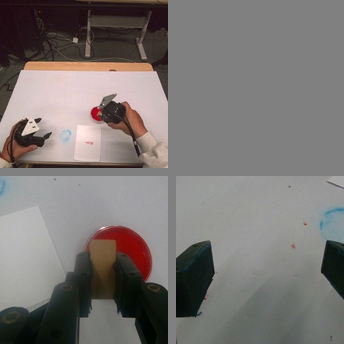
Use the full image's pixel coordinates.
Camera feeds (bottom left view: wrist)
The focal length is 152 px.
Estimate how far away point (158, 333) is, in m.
0.054
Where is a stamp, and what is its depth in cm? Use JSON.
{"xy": [103, 268], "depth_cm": 9.9}
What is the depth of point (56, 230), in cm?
17.5
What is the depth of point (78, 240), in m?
0.177
